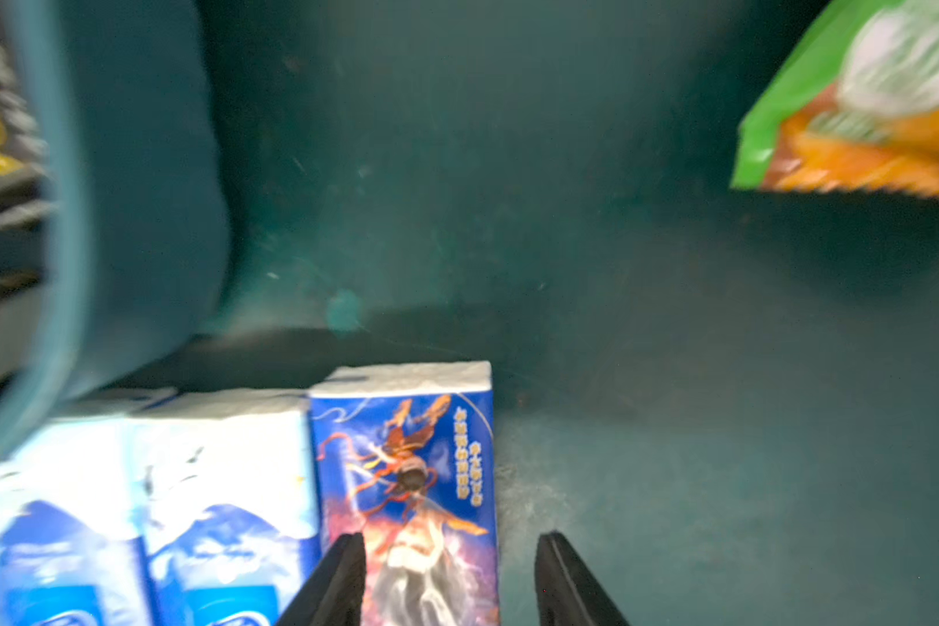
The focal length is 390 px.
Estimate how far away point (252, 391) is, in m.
0.128
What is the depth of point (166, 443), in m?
0.108
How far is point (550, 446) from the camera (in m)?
0.134
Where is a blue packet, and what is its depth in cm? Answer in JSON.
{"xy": [400, 418], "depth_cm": 10.1}
